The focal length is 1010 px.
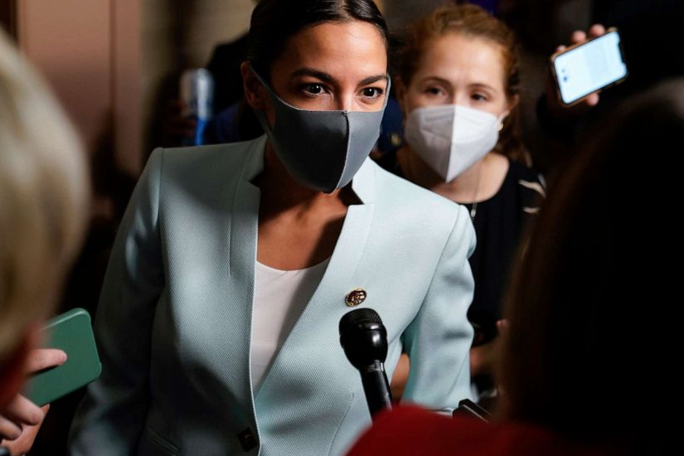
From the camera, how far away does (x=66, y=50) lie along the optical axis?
7.73 feet

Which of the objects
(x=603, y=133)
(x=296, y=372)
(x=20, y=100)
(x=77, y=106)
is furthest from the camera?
(x=77, y=106)

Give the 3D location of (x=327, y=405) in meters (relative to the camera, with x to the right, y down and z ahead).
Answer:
(-0.02, 0.30, 1.73)

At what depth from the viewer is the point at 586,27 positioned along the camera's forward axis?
4.53 m

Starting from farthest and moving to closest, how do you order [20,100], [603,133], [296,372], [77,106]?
1. [77,106]
2. [296,372]
3. [603,133]
4. [20,100]

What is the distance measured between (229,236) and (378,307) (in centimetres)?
29

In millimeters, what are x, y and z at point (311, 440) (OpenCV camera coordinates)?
(-53, 366, 1737)

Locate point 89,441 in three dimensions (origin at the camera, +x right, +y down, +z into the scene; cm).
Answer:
(-45, 38, 182)

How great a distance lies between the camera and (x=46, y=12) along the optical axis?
2.29 m

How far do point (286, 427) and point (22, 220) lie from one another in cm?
111

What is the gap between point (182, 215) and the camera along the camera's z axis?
180cm

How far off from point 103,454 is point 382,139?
1.38m

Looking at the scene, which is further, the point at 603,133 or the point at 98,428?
the point at 98,428

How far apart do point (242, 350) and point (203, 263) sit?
175mm

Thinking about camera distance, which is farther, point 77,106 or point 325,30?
point 77,106

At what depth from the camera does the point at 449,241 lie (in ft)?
6.13

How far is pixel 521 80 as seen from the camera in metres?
2.59

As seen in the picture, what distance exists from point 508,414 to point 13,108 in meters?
0.55

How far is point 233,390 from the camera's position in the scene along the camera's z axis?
1705mm

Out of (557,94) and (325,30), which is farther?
(557,94)

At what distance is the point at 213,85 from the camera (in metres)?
2.87

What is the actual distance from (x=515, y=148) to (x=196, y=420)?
1.30m

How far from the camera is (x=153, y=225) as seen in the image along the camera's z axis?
5.96ft
